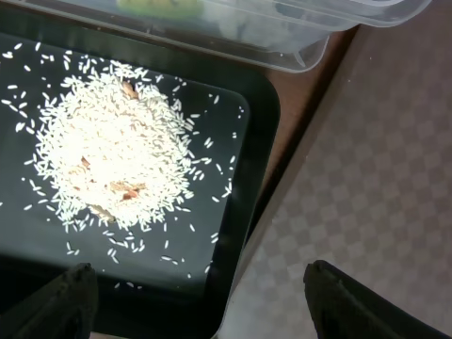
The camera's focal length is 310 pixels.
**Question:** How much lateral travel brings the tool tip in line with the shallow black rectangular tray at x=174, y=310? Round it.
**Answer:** The left/right displacement of the shallow black rectangular tray at x=174, y=310 relative to the tool tip is 2 cm to the left.

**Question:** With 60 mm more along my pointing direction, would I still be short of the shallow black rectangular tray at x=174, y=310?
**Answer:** Yes

